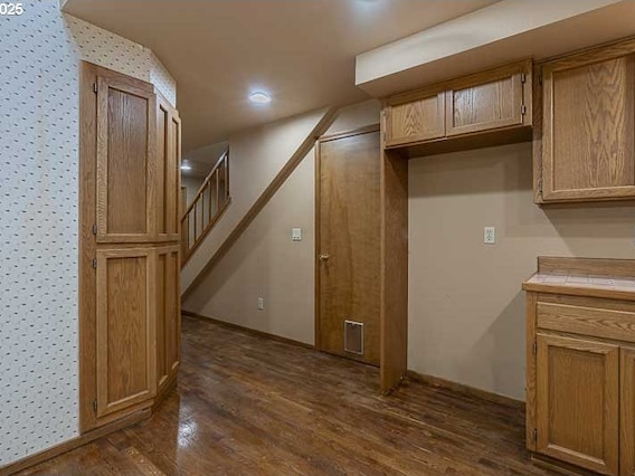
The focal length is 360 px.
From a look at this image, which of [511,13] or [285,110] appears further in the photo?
[285,110]

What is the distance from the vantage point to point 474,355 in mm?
2579

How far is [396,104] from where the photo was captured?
2.47m

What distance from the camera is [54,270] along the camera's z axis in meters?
1.94

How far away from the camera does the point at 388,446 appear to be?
1.97 metres

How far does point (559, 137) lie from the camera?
196cm

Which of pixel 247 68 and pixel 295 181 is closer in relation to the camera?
pixel 247 68

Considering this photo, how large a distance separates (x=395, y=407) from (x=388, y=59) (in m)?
2.25

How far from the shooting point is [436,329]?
9.07ft

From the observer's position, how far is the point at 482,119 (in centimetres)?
211

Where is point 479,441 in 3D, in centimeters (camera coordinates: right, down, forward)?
(90, 114, 200)

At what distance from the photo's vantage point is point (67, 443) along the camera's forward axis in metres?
1.98

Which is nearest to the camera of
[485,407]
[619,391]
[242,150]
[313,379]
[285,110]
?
[619,391]

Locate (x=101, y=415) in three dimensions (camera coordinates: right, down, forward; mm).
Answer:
(-1218, 1000, 2082)

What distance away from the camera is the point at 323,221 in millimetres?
3533

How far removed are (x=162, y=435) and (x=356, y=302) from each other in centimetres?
182

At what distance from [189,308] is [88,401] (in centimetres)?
318

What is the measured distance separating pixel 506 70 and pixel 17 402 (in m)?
3.11

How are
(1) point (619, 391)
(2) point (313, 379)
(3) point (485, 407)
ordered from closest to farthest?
(1) point (619, 391), (3) point (485, 407), (2) point (313, 379)

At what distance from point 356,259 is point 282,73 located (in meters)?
1.67

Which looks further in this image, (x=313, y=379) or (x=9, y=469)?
(x=313, y=379)

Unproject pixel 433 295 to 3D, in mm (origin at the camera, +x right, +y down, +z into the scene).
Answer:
(898, 446, 2778)

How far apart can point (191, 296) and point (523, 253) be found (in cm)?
425
